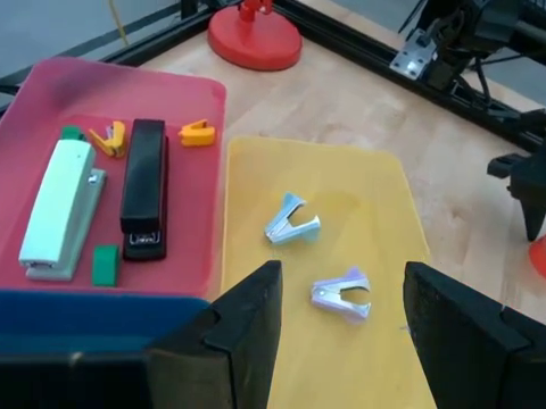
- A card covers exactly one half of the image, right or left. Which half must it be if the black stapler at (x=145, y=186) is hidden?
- Left.
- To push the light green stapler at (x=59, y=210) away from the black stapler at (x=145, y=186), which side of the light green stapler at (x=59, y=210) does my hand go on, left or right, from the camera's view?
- Right.
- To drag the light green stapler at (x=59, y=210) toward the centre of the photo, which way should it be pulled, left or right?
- Right.
